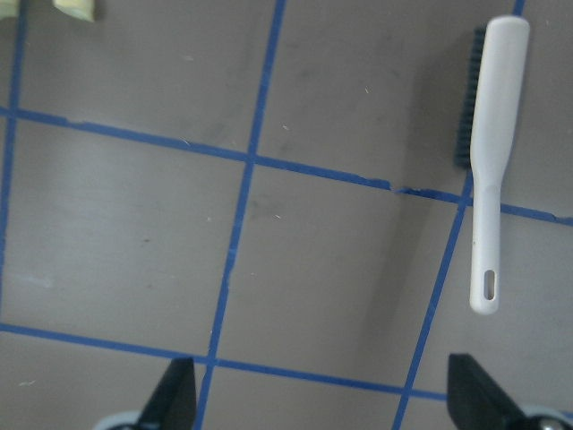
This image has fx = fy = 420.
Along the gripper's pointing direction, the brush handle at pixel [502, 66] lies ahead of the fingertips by 24.0 centimetres.
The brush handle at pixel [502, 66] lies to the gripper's right.
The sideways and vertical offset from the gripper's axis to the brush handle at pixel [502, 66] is 18.2 centimetres right and 17.1 centimetres up.
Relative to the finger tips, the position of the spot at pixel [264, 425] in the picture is lower.
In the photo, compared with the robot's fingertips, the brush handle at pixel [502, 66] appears higher.
